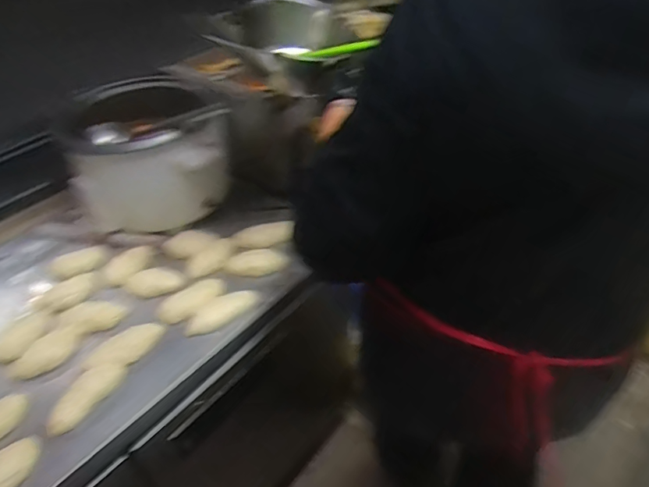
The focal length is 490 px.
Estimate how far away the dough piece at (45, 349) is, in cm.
83.5
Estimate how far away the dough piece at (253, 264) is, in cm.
95.8
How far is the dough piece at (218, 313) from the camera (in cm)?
88.4
